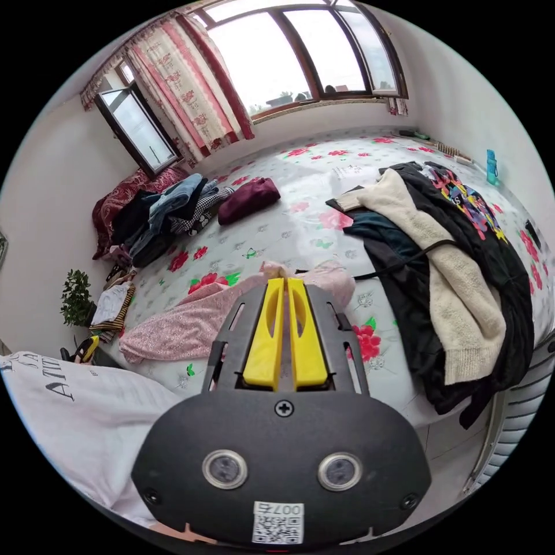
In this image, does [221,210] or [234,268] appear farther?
[221,210]

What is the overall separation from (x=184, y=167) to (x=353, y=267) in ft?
6.947

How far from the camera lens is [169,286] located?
645 millimetres

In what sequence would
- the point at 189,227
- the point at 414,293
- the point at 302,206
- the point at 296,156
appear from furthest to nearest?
the point at 296,156 → the point at 189,227 → the point at 302,206 → the point at 414,293

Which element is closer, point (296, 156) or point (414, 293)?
point (414, 293)

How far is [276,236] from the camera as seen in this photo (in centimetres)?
55.9

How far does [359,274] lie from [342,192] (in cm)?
42.0

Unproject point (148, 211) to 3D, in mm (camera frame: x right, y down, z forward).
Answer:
(-780, -426, 727)

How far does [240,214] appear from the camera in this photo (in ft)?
2.292

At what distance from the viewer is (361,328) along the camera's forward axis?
1.023 ft

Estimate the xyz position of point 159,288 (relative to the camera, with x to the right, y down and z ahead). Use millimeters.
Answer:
(-593, 24, 677)

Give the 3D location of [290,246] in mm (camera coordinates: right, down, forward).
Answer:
(37, -117, 507)

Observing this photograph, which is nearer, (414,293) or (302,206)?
(414,293)

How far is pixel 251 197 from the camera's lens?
668 mm

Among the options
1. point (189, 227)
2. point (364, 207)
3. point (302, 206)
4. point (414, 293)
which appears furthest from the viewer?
point (189, 227)

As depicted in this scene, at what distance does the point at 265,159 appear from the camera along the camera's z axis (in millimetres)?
1212

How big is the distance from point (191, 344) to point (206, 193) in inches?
29.93

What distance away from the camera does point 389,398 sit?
0.704ft

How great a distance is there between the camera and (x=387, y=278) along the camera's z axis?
0.334 m

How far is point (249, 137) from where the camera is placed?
3.879ft

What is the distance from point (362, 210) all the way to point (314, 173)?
1.494 ft

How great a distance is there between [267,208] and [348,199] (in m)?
0.350

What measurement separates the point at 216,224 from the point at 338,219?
614 millimetres
